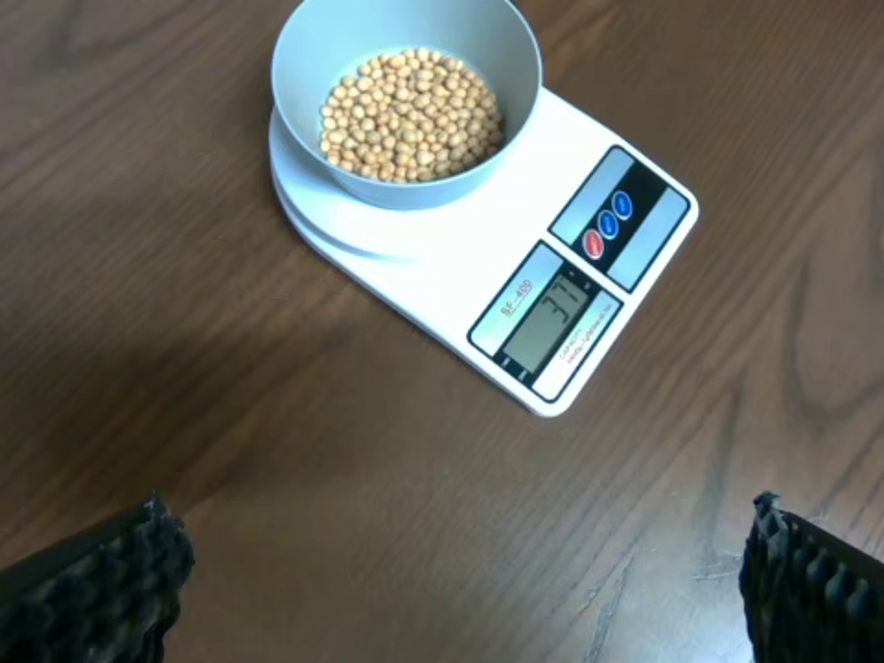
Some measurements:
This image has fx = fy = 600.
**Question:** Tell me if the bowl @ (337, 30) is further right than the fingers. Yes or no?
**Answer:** no

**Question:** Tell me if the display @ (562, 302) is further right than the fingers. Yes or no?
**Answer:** yes

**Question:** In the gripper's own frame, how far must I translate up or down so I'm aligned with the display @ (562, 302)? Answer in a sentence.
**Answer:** Move 5.0 centimeters down.

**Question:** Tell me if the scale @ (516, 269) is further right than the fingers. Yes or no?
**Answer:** yes

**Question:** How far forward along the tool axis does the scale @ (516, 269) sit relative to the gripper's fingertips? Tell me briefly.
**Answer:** 22.0 centimeters more.

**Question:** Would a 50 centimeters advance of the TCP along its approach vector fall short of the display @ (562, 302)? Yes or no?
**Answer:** no

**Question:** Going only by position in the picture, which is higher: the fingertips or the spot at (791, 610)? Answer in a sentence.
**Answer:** In the picture, the fingertips appear higher than the spot at (791, 610).

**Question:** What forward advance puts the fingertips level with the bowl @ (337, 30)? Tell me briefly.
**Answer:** The bowl @ (337, 30): 25.7 centimeters.

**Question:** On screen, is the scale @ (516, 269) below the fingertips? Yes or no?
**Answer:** No.

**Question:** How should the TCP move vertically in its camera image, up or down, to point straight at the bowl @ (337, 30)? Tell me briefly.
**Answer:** Looks like up.

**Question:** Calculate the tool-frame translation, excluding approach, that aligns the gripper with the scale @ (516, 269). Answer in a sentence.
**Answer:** Move the gripper 2.4 centimeters right and 3.4 centimeters down.

